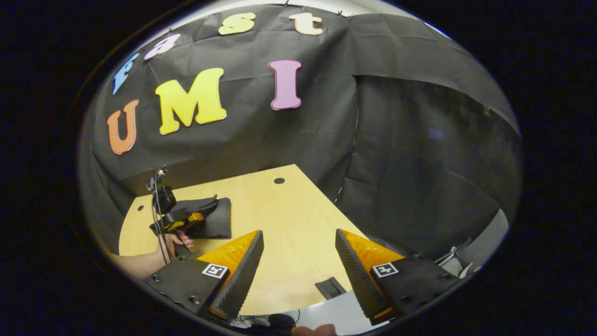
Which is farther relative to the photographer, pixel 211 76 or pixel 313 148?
pixel 313 148

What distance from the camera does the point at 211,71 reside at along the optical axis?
479 millimetres

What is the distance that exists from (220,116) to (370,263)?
792mm

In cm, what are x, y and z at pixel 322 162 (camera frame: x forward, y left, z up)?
(98.9, -15.4, 6.9)

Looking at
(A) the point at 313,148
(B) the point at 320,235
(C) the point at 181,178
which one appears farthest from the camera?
(A) the point at 313,148

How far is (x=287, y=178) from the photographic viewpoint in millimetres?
790

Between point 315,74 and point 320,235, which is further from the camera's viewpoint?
point 315,74

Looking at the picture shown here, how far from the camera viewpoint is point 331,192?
3.775 feet

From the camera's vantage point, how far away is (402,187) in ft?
2.521

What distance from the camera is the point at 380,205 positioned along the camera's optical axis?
91.3 centimetres

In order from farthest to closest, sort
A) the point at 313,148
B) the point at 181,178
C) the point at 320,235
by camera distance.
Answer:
1. the point at 313,148
2. the point at 181,178
3. the point at 320,235

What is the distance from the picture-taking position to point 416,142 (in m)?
0.635

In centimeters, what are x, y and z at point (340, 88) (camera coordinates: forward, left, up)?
(80.8, -26.3, 60.3)

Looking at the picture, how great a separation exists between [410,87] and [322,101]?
0.557 metres

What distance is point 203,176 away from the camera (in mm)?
710

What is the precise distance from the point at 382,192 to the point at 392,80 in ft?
2.681

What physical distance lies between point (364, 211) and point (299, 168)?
0.611 m

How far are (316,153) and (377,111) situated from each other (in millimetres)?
497

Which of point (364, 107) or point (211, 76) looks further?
point (364, 107)

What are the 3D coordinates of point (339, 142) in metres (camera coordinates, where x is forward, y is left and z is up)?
(0.958, -0.269, 0.223)

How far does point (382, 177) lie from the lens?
86.0 centimetres

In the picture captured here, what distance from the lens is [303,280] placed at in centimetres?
31.9

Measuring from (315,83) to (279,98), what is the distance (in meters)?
0.251
